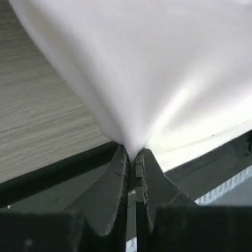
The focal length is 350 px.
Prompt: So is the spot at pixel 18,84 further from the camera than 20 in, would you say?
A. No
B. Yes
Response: A.

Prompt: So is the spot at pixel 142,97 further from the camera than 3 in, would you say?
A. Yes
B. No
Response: A.

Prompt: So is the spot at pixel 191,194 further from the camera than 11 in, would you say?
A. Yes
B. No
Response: A.

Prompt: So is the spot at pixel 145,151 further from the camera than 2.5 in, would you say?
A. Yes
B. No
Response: A.

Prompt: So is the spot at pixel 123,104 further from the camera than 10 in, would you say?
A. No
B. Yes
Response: A.

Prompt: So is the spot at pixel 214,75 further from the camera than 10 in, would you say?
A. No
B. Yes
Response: A.

